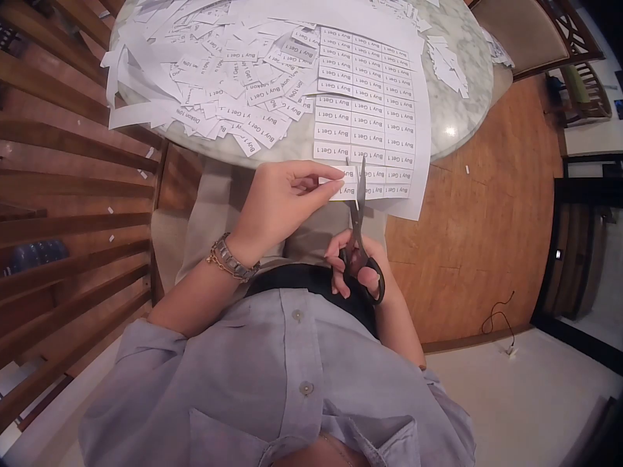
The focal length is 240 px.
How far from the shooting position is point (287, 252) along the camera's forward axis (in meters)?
0.413

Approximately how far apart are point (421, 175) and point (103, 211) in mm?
1398

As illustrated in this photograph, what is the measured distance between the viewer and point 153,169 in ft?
2.636

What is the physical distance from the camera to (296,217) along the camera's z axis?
202 mm

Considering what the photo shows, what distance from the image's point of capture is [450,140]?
0.260 m

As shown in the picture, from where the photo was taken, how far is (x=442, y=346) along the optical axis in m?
1.184

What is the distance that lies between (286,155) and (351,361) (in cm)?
21.4

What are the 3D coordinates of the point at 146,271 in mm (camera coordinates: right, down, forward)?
(-693, 167, 829)

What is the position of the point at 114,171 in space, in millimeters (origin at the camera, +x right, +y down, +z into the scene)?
(-1053, -338, 933)

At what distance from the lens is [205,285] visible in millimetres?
210

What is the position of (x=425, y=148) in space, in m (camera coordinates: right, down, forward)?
(0.138, -0.100, 0.249)

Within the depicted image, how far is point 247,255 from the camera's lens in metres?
0.197

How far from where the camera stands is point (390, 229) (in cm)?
98.9

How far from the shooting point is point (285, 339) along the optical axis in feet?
0.690

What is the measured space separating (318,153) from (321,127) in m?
0.029
